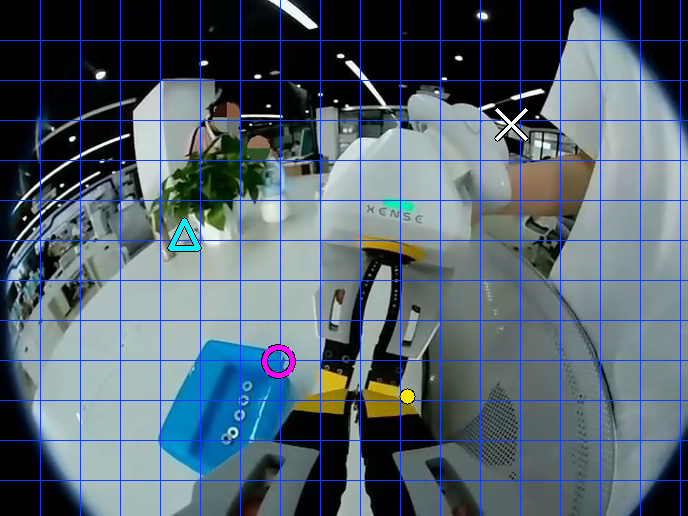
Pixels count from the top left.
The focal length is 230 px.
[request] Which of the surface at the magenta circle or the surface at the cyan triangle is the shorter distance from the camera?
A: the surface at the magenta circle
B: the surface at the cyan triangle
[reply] A
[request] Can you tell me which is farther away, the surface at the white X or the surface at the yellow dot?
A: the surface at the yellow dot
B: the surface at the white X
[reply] B
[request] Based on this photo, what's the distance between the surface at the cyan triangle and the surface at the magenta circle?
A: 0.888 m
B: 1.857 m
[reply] A
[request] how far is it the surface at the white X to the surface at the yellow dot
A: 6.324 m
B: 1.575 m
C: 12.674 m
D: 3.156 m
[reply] A
